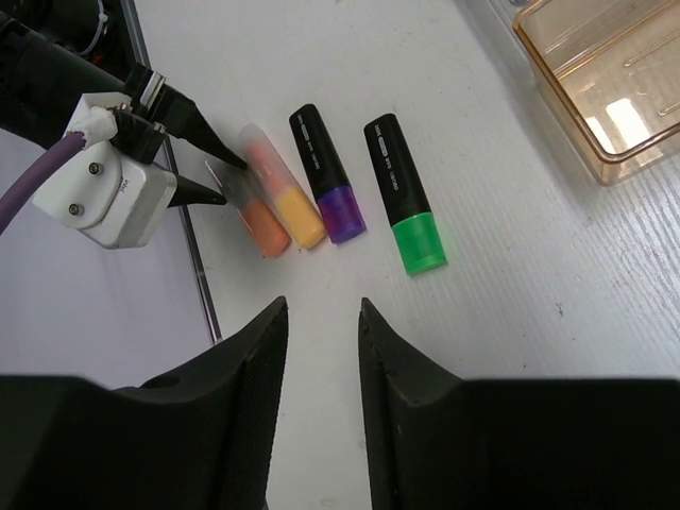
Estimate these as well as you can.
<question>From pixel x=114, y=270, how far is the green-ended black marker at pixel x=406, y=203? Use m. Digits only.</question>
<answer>0.330</answer>
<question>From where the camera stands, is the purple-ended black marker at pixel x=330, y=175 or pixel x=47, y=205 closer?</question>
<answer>pixel x=47, y=205</answer>
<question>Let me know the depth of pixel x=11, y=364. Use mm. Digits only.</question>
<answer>546</answer>
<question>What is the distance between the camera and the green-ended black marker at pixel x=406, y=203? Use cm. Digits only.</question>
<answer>25.4</answer>
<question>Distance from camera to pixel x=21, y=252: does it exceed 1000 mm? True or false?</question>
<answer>False.</answer>
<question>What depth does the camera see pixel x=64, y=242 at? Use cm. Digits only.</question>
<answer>48.7</answer>
